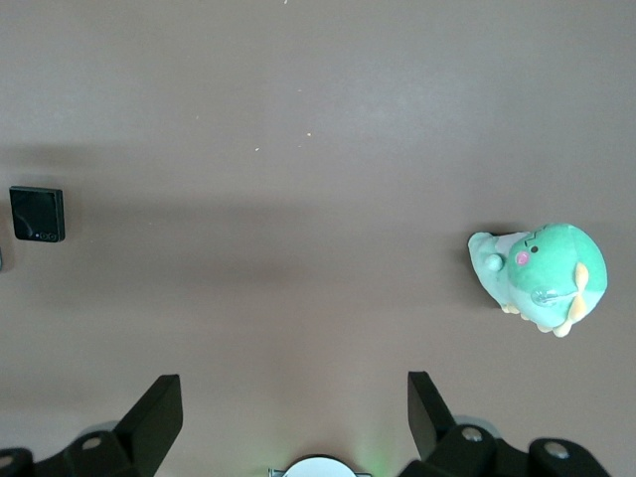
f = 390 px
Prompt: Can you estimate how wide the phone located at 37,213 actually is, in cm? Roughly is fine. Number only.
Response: 8

